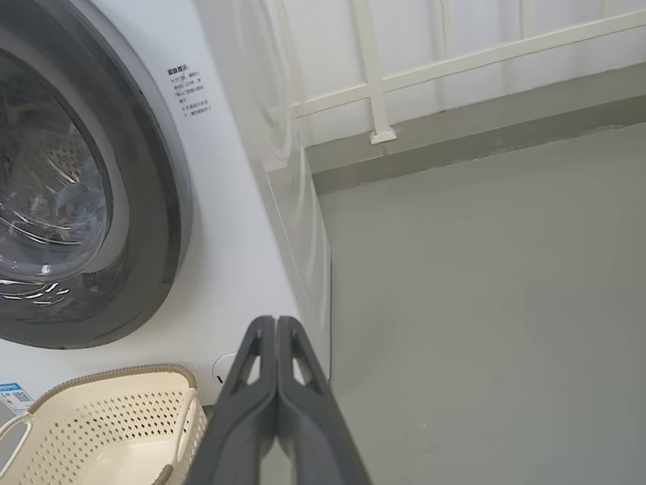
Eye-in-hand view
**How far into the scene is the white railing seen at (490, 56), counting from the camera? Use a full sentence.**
The white railing seen at (490, 56) has a depth from the camera of 1171 mm.

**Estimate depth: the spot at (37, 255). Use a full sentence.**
The distance between the lens and the spot at (37, 255) is 538 mm.

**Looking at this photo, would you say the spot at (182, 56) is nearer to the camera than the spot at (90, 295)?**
yes

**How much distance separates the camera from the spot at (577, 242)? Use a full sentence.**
The spot at (577, 242) lies at roughly 823 mm from the camera.

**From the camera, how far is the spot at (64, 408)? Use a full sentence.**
The spot at (64, 408) has a depth from the camera of 590 mm.

